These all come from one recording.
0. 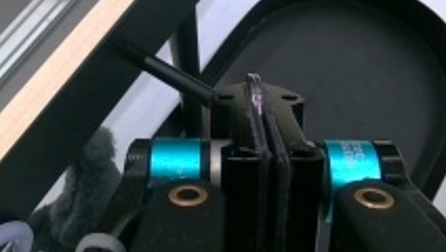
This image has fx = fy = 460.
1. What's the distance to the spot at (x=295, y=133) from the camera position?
3.6 in
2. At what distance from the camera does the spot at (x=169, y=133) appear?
11.0 in
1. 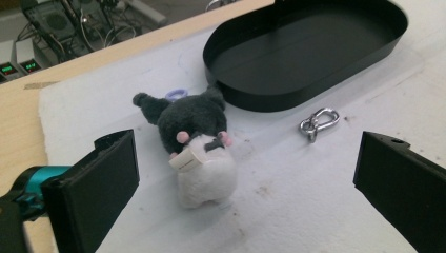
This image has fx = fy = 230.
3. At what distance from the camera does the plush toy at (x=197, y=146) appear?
7.0 in
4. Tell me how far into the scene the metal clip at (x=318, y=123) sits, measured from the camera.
9.9 in
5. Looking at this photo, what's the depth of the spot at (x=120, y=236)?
7.6 in
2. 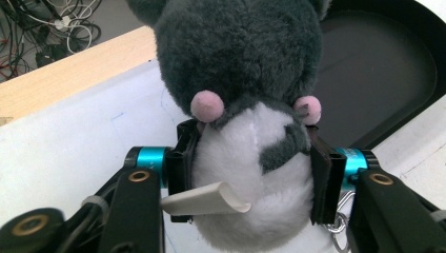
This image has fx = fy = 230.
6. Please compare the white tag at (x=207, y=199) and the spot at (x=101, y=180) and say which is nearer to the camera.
the white tag at (x=207, y=199)
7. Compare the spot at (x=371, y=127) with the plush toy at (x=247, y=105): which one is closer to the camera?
the plush toy at (x=247, y=105)
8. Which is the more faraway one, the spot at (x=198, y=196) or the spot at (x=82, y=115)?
the spot at (x=82, y=115)
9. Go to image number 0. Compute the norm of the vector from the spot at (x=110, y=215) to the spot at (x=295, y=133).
1.5 in
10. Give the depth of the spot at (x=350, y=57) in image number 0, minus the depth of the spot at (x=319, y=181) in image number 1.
4.2 in
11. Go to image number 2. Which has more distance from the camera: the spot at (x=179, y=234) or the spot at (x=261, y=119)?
the spot at (x=179, y=234)
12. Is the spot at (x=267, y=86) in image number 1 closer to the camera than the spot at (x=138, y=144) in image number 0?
nope
